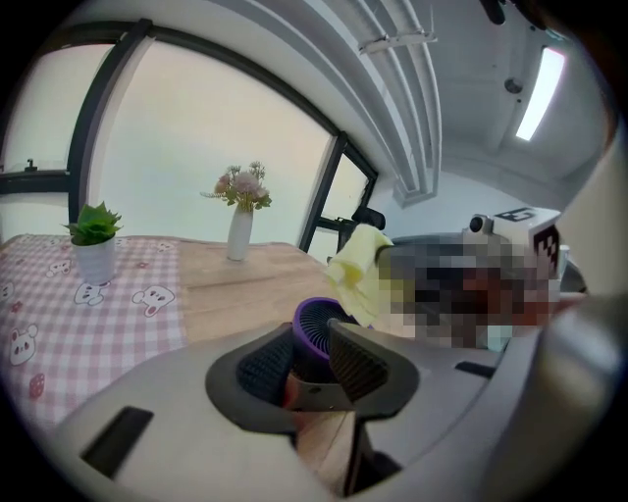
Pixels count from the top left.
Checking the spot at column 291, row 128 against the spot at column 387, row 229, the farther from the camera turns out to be the spot at column 387, row 229.
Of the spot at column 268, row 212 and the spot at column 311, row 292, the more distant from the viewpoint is the spot at column 268, row 212.
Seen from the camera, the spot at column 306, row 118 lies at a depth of 96 cm.
